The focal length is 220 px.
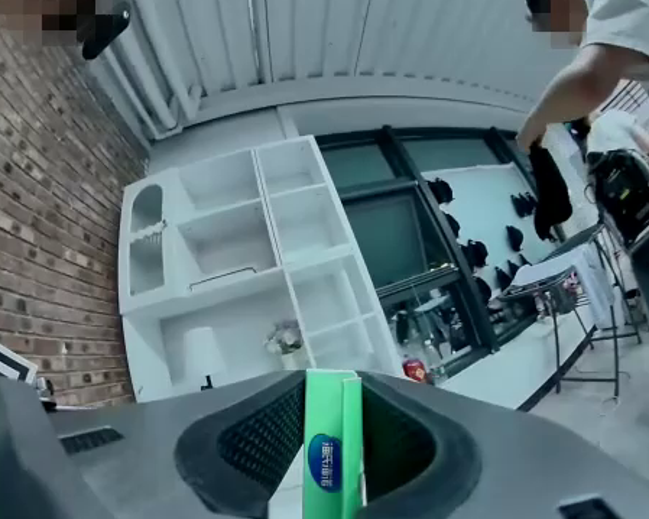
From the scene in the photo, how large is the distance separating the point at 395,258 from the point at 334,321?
2.749ft

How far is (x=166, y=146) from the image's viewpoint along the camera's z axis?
1440 millimetres

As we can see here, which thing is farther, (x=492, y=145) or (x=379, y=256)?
(x=492, y=145)

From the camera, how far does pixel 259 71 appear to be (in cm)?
144.8

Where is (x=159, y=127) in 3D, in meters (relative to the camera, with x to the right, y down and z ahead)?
(-1.167, -0.941, 1.220)

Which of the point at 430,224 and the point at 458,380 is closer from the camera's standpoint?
the point at 458,380

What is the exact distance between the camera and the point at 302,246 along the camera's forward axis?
1.100 metres

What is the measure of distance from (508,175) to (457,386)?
7.691 ft

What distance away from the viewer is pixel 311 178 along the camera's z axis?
1.229 m

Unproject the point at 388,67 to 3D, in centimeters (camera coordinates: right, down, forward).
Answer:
(57.2, -178.0, 161.3)

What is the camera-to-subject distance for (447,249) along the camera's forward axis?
5.019 ft

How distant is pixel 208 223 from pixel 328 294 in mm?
659

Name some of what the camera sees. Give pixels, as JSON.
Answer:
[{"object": "flat green box", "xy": [330, 474]}]

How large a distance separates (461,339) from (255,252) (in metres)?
1.666

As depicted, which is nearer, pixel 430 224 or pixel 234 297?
pixel 234 297

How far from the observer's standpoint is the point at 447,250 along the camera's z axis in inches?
60.13

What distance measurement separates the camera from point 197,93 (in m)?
1.315

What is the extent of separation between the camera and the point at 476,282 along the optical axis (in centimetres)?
147.9
